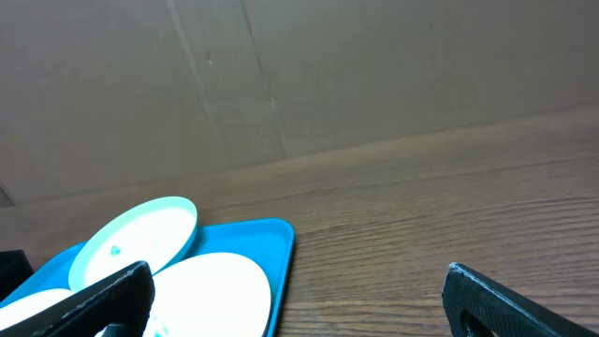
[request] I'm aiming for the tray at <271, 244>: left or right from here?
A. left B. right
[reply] A
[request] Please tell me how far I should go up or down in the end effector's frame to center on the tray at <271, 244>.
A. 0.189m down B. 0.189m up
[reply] A
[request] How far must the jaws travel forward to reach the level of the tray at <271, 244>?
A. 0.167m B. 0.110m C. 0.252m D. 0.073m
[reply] C
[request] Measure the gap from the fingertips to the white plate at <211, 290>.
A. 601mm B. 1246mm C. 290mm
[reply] C
